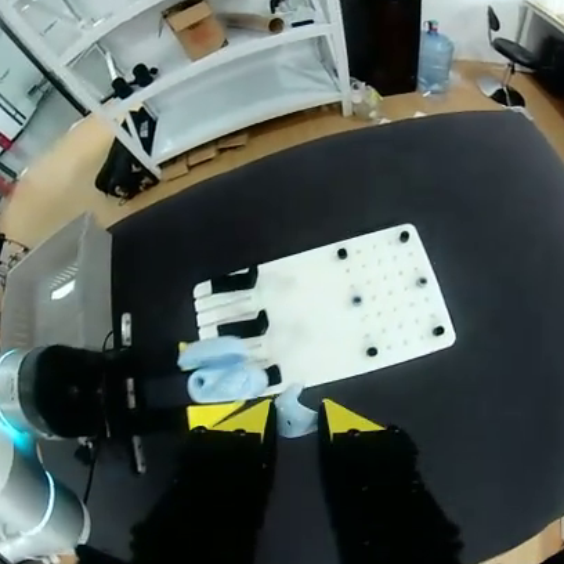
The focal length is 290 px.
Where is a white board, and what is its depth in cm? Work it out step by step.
Location: (321, 336)
Opposite edges: (303, 253), (340, 379)
Size in pixels = sqrt((340 - 303)^2 + (379 - 253)^2) = 131 px
True size ≈ 15.6 cm
Depth = focal length * true size / size in pixels = 290 * 15.6 / 131 = 34.5 cm
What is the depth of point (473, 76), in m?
1.342
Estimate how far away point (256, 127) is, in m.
1.433
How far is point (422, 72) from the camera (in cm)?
121.1
